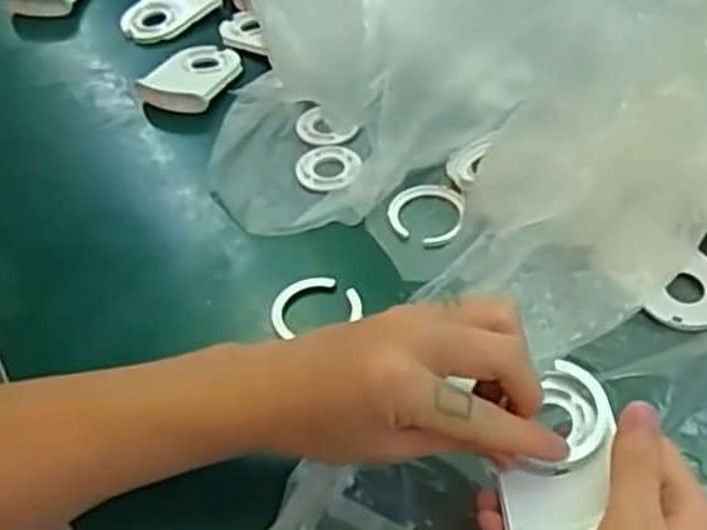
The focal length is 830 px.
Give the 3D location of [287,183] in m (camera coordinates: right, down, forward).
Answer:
(-0.044, -0.055, 0.567)

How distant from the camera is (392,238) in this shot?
524mm

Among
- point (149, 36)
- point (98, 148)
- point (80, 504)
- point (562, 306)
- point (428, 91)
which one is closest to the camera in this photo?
point (80, 504)

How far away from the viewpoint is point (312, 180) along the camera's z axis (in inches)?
22.24

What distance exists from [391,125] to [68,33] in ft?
1.113

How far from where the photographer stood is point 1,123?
643mm

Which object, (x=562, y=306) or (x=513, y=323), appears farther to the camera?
(x=562, y=306)

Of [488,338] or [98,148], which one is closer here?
[488,338]

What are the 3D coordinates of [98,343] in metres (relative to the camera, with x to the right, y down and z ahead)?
(-0.147, 0.045, 0.495)

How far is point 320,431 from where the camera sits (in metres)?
0.350

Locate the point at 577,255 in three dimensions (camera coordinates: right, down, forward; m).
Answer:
(0.128, -0.005, 0.465)

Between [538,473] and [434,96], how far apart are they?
0.284 metres

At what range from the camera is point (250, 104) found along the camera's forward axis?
59.5 cm

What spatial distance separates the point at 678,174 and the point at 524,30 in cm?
17.4

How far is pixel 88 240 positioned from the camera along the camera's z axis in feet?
1.811

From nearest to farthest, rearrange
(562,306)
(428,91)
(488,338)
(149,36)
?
1. (488,338)
2. (562,306)
3. (428,91)
4. (149,36)

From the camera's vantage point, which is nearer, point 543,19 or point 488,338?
point 488,338

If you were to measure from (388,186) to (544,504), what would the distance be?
0.254 metres

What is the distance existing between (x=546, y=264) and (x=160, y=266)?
237mm

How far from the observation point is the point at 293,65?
0.505m

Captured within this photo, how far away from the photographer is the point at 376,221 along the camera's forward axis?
0.531 meters

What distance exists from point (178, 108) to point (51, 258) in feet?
0.505

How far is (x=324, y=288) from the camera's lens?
497mm
